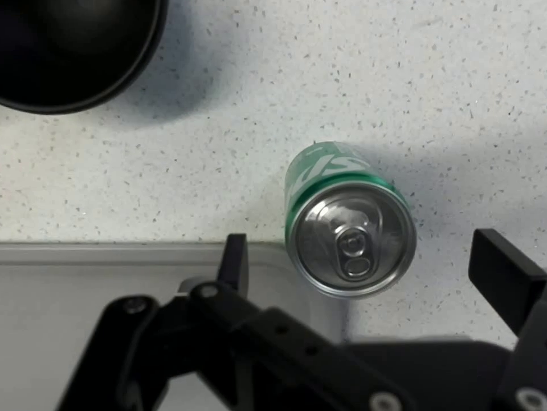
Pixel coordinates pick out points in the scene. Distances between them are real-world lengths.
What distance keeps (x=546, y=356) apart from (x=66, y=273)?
285mm

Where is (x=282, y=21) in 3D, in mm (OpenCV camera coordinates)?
(6, -107, 245)

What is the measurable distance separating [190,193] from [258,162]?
0.163 feet

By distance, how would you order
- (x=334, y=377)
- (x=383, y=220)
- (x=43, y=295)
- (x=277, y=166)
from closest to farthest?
(x=334, y=377) → (x=383, y=220) → (x=277, y=166) → (x=43, y=295)

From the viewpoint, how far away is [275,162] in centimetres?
26.8

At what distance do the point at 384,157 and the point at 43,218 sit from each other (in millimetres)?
228

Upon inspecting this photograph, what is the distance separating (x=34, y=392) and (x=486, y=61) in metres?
0.387

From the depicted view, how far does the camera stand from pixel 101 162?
27.1 centimetres

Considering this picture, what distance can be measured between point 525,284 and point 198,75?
20.5cm

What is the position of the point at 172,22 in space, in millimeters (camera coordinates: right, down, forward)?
(-59, -107, 246)

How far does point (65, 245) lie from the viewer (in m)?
0.282

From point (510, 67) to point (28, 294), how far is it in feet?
1.139

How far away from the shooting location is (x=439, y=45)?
0.808ft

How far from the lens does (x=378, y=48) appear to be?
24.8cm

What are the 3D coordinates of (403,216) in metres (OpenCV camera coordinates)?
(0.054, 0.005, 0.172)

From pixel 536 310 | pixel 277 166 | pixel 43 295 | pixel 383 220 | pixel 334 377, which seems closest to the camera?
pixel 334 377

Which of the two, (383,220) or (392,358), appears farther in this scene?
(383,220)

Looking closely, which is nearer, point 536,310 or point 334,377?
point 334,377

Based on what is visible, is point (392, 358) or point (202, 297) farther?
point (202, 297)

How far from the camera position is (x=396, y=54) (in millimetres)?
248

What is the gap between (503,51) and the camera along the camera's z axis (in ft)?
0.808

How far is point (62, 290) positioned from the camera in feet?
0.960

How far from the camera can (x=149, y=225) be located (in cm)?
28.2
